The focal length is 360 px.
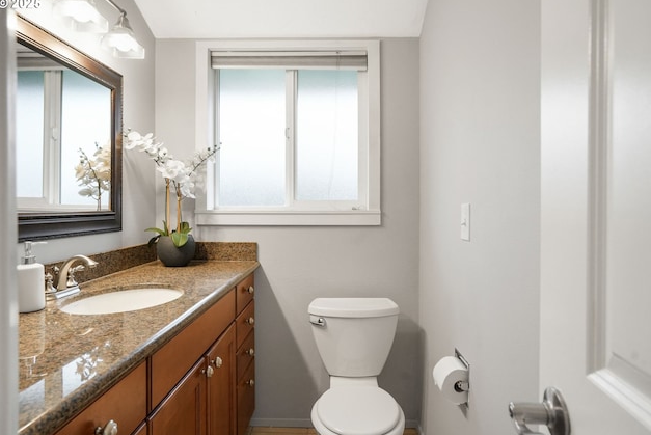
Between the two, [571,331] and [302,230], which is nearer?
[571,331]

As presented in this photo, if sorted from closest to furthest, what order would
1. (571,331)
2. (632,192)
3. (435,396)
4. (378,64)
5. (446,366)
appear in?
(632,192) < (571,331) < (446,366) < (435,396) < (378,64)

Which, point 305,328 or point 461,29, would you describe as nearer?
point 461,29

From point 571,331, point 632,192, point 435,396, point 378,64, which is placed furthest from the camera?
point 378,64

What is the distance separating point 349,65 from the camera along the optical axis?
2059 millimetres

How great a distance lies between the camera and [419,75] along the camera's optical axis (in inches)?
78.6

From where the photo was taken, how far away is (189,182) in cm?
190

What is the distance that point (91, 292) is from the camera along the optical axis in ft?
4.34

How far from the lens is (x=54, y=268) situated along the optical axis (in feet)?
4.24

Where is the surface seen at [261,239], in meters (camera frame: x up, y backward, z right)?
(-0.13, -2.05, -0.37)

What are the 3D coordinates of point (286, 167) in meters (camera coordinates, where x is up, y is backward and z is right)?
(0.30, -2.15, -0.24)

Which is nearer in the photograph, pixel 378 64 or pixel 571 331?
pixel 571 331

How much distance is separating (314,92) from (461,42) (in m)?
1.03

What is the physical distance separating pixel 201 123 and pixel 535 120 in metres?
1.73

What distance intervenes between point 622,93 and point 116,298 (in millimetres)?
1570

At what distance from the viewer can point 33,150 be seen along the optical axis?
1245 mm

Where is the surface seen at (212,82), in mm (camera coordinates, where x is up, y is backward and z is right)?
(804, -2122, -674)

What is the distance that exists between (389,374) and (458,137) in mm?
1405

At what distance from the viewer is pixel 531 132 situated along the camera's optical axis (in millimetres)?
820

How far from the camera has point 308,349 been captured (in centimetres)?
206

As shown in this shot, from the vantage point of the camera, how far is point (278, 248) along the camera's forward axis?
2.05m

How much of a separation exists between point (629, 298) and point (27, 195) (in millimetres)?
1597

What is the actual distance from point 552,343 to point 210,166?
191 centimetres
